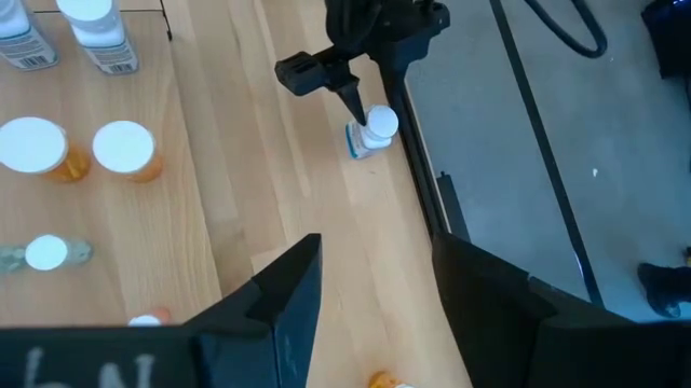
(1) In a y-up frame laid over the photo, is the y component of the offset vector from the white bottle near column 92, row 15 toward the white cap near column 35, row 147 positive or negative?
Solution: negative
(2) To crop the white cap near column 35, row 147 out of the photo while keeping the white bottle near column 92, row 15, which edge should you trim from: bottom or top?
Solution: bottom
(3) If a hand at the photo's centre reaches for the white bottle near column 92, row 15, does it go left or right?
Solution: left
